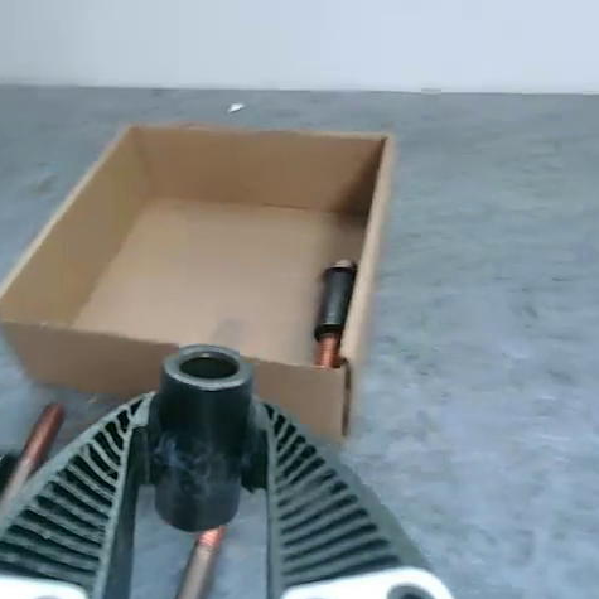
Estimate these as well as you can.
length estimate for the sleeve: 0.04 m
the sleeve grasp width: 0.02 m
the sleeve distance to camera: 0.11 m
